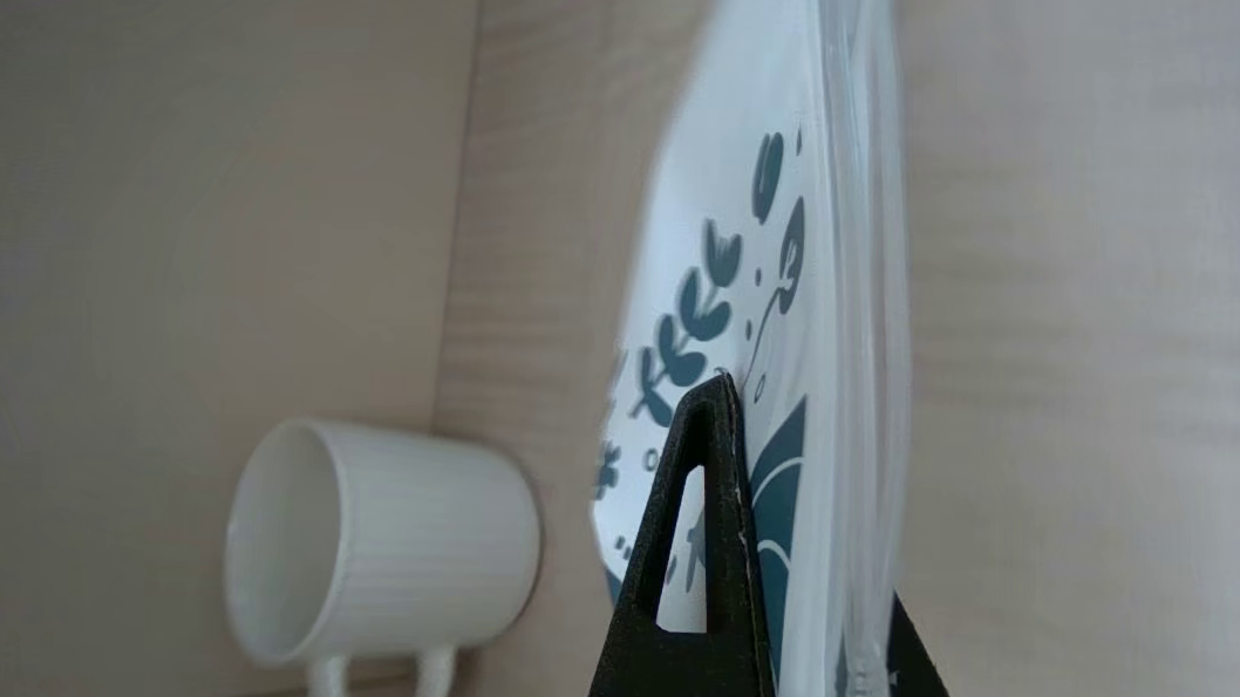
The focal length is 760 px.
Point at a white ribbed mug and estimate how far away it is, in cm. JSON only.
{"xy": [385, 519], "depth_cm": 27.5}
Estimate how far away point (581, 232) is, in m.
0.36
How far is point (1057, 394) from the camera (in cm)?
22.2
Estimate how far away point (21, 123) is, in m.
0.28
